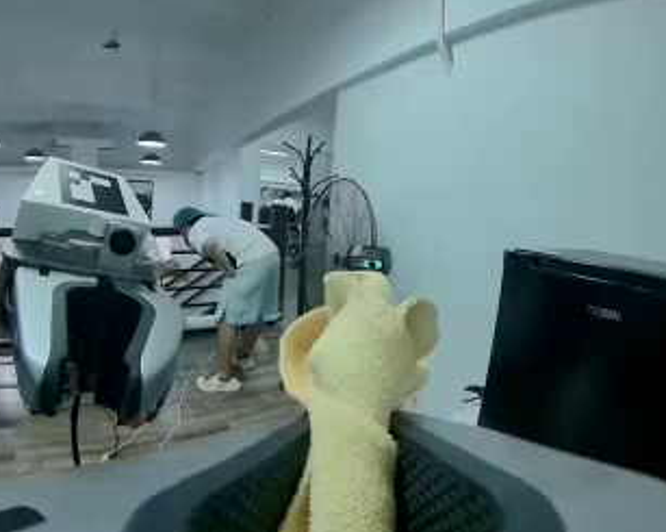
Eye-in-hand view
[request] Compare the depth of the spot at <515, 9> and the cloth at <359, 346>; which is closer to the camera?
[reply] cloth at <359, 346>
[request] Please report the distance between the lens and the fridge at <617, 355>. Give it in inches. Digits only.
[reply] 15.2
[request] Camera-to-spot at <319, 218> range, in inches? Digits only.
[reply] 98.9
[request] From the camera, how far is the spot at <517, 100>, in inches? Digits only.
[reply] 44.5
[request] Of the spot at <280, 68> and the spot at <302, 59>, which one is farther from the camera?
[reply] spot at <280, 68>
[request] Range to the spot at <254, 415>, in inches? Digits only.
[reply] 77.5
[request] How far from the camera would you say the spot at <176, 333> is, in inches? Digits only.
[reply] 7.1
